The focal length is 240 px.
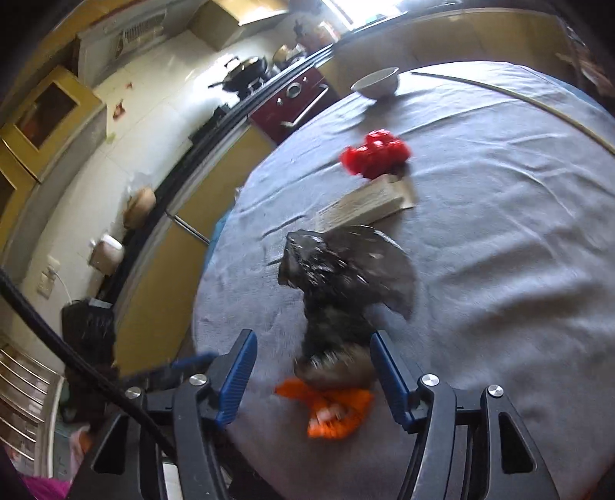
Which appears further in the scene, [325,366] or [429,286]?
[429,286]

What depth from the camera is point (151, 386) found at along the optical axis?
0.437ft

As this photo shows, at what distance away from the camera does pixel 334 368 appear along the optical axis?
0.474ft

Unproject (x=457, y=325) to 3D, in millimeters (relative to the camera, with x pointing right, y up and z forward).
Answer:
(102, -38, 140)

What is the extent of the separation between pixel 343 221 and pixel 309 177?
7.13 inches

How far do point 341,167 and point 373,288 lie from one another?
26.0cm

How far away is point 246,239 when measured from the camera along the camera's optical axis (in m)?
0.41

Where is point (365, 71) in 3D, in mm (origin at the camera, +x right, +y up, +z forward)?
(330, 1226, 1031)

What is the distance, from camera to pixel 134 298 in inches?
18.78

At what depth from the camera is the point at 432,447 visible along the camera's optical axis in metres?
0.04

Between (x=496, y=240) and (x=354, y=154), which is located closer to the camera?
(x=496, y=240)

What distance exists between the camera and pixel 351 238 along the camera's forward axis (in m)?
0.16

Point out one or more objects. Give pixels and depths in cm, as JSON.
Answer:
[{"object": "bowl", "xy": [378, 82], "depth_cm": 34.8}, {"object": "orange scrap", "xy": [334, 408], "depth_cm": 14.2}, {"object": "flat box", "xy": [364, 206], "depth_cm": 23.6}, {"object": "black bag", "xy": [345, 276], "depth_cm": 15.5}]

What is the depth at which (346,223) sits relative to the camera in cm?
24.4

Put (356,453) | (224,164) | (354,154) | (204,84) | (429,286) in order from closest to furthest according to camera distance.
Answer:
(356,453)
(429,286)
(354,154)
(224,164)
(204,84)

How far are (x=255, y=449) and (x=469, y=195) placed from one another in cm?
32.0

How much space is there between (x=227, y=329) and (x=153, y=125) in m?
1.21

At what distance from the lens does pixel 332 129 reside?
0.46 metres
